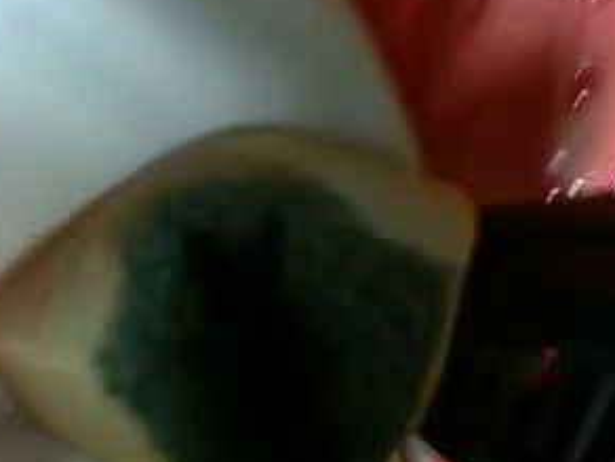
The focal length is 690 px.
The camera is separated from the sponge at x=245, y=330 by 7.4 cm.
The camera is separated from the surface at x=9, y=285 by 7.5 cm.
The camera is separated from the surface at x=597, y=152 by 11.9 cm.
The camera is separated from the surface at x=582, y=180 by 12.0 cm.
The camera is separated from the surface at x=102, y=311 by 7.3 cm.
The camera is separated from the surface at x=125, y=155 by 7.5 cm.
